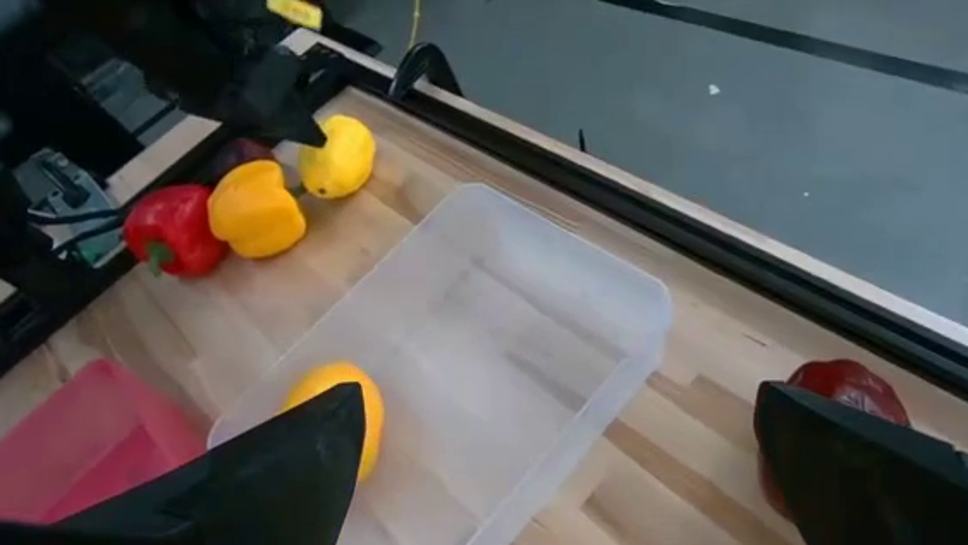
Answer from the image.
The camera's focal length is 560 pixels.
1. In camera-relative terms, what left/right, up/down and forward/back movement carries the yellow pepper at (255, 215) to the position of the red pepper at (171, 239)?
left by 8 cm, down by 2 cm, forward by 1 cm
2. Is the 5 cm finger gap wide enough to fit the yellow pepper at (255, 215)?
no
